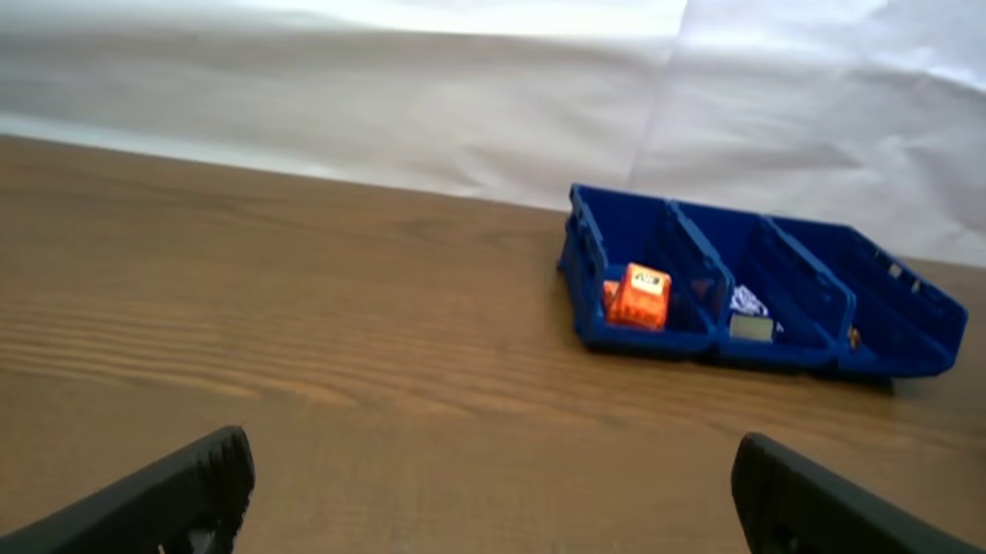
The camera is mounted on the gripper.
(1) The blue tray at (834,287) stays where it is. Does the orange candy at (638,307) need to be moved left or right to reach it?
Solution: right
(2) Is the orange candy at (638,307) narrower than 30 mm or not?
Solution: no
